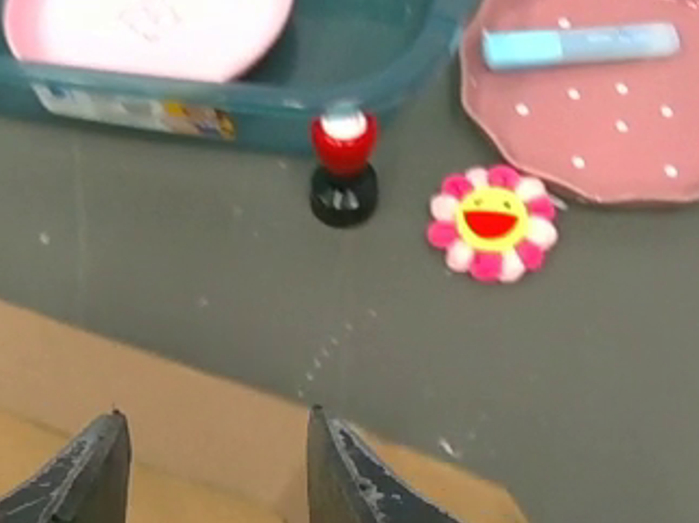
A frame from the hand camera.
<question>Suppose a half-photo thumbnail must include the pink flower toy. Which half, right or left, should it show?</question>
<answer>Right</answer>
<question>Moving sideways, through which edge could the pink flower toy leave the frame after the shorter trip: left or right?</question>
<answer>Right</answer>
